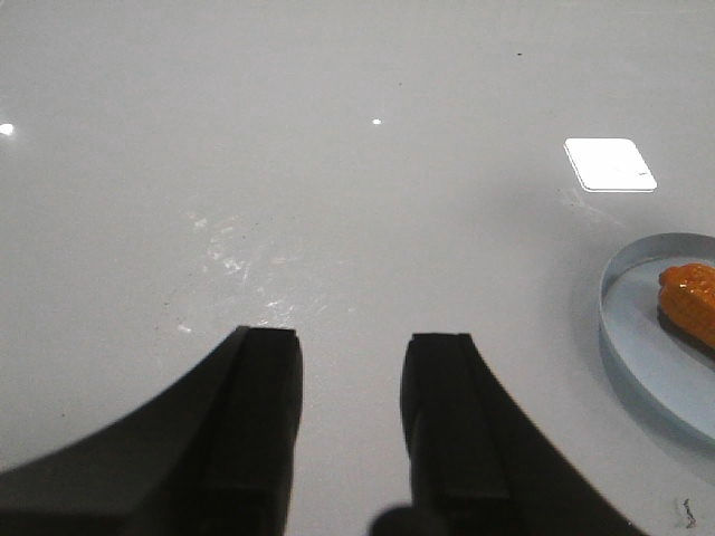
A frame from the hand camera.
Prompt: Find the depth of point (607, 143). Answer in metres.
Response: 0.555 metres

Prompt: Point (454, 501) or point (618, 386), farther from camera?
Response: point (618, 386)

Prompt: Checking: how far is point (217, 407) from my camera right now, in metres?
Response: 0.087 metres

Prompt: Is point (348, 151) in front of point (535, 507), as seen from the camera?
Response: no

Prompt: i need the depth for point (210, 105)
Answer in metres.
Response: 0.563 metres

